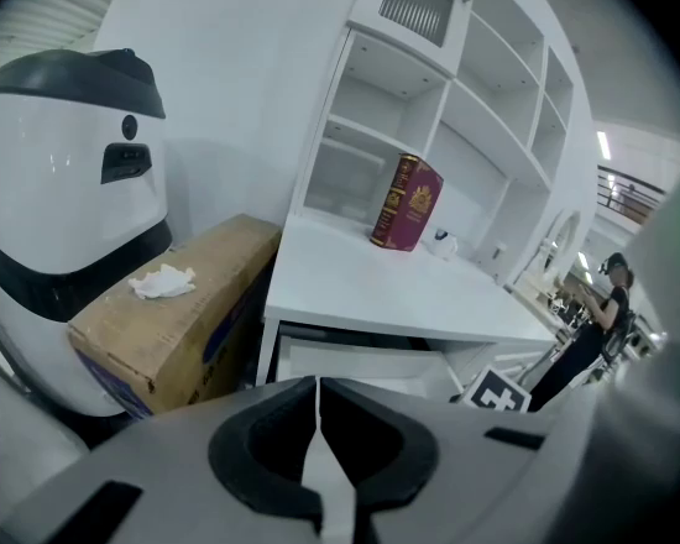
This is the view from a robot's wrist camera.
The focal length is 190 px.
How much further from the camera does the spot at pixel (193, 181) appear to be than the spot at pixel (414, 364), in mm?
200 mm.
How far is it from the spot at pixel (357, 351) over to the spot at pixel (414, 364), in mm?
150 mm or so.
The spot at pixel (357, 351) is less than 120 mm from camera, true? Return a boolean.
false
Does the spot at pixel (202, 152) or the spot at pixel (238, 355) sit farther from the camera?
The spot at pixel (202, 152) lies farther out.
Camera-to-spot at pixel (314, 193) range, in mm?
It's 667 mm away.
If I drew a straight line from the spot at pixel (193, 181) to the spot at pixel (202, 152), how long would it be, in mm?
Roughly 114 mm in a straight line.
What depth does the camera see the spot at pixel (276, 116) at, in mm?
Maybe 522 mm.
